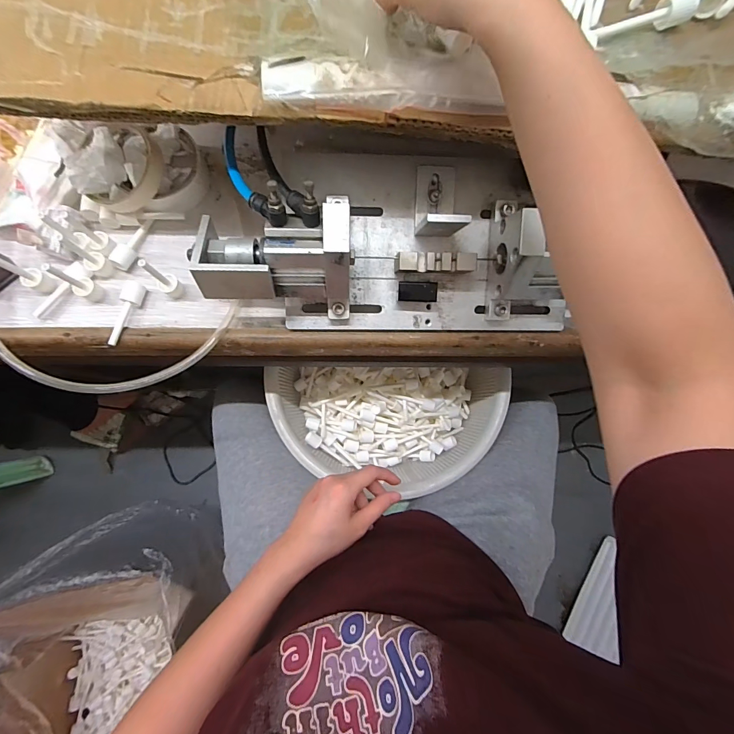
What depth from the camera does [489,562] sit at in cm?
42.9

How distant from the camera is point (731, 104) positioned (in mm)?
254

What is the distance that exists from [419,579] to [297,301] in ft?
0.969

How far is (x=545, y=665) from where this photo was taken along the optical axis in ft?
0.680

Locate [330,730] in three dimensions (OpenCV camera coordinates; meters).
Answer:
(-0.022, 0.220, 0.221)

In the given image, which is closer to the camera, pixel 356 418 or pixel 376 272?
pixel 376 272

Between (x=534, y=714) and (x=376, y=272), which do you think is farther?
(x=376, y=272)

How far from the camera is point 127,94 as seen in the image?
25.0 cm

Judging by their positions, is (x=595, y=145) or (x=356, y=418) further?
(x=356, y=418)

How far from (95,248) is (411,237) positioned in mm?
312

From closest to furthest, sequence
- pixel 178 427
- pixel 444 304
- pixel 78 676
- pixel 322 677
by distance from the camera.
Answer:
pixel 322 677
pixel 444 304
pixel 78 676
pixel 178 427

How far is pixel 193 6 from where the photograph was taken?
10.31 inches

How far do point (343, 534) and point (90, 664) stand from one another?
0.821m

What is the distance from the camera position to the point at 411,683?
226 mm

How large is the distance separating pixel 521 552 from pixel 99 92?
0.596 meters

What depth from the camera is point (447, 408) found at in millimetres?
592

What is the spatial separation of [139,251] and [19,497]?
107.0cm

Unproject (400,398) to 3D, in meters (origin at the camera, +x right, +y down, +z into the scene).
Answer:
(0.052, 0.048, 0.566)

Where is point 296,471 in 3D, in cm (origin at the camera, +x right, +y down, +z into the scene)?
(-9.8, 14.4, 50.5)

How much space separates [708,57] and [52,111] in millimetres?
477

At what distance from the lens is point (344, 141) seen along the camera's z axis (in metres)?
0.361

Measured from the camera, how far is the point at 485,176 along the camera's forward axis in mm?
343

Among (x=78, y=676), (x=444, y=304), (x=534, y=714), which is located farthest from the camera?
(x=78, y=676)
